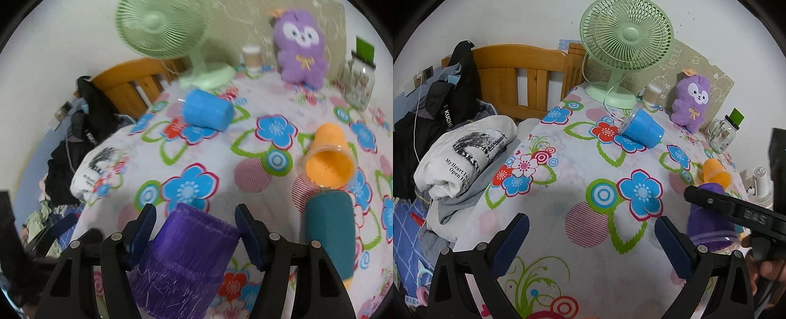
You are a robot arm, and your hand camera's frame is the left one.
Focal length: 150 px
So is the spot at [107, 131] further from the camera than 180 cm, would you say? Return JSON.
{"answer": false}
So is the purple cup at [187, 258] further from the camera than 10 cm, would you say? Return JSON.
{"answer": false}
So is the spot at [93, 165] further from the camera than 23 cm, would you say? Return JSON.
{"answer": true}
